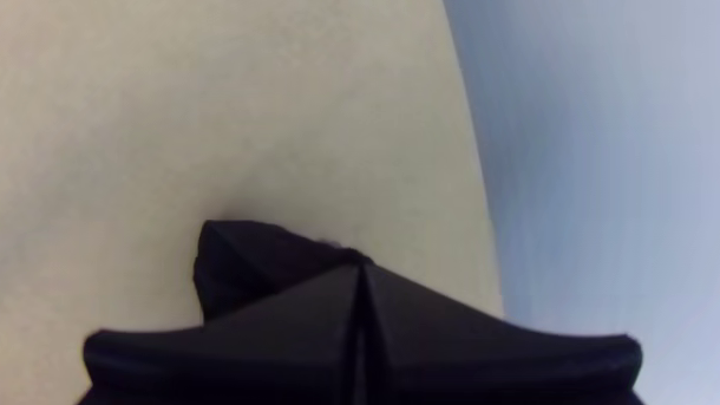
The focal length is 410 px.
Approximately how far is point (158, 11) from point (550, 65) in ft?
1.226

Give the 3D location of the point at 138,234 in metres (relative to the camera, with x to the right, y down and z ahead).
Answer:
(-0.146, 0.024, 0.241)

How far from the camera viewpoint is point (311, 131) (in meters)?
0.284

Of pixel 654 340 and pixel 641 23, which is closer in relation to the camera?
pixel 641 23

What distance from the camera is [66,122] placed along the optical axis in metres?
0.202

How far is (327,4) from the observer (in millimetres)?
266

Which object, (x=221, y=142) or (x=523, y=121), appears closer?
(x=221, y=142)

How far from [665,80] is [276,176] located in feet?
1.128

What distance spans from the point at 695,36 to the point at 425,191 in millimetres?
281

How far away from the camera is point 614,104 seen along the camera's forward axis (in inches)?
13.34

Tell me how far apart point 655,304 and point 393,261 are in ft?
1.085

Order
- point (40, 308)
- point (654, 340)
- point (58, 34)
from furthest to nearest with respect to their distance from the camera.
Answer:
point (654, 340), point (40, 308), point (58, 34)

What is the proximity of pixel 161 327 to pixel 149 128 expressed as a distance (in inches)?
5.61

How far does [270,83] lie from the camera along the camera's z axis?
0.857 ft

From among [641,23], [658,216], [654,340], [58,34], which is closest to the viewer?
[58,34]

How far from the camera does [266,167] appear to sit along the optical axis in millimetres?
274

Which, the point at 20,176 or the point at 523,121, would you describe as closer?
the point at 20,176

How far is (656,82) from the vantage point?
28.6 centimetres

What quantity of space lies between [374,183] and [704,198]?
0.318 meters

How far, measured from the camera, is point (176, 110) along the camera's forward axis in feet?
0.773

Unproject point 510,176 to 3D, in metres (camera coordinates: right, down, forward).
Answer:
(0.199, -0.032, 0.514)

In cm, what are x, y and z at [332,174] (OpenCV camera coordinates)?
(-2.0, -2.1, 30.0)

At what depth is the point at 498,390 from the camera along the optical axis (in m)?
0.040
